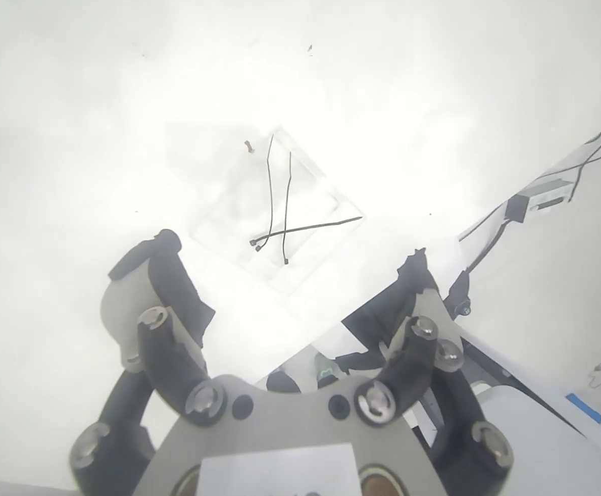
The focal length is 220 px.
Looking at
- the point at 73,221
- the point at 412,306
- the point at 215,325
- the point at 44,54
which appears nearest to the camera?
the point at 412,306

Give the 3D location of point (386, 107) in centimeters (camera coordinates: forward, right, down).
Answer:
(18.1, 6.8, -11.2)

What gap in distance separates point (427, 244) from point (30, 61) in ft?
1.11

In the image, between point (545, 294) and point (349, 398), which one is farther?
point (545, 294)

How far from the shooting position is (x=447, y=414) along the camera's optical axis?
2.77 inches

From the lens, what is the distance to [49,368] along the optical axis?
21.4 cm

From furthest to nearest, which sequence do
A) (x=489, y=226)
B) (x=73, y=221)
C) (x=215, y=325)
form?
(x=489, y=226), (x=215, y=325), (x=73, y=221)

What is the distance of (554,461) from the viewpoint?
0.30 meters

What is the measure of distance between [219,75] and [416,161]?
173mm

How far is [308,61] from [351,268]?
0.596 feet

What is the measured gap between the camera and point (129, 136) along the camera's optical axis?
0.15 meters

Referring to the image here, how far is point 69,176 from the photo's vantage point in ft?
0.50

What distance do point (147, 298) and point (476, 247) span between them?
1499 mm

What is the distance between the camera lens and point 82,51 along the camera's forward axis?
129 millimetres

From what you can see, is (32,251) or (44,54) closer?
(44,54)

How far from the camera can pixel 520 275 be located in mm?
1395

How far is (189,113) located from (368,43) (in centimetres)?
13.5

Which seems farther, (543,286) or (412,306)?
(543,286)

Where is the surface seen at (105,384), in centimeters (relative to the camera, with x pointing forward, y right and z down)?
(23.6, -20.8, 14.5)

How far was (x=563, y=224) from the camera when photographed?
4.186ft

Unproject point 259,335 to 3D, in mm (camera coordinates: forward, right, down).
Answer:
(255, -47, 99)

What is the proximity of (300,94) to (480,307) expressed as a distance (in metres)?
1.79

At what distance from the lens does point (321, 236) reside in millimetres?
218
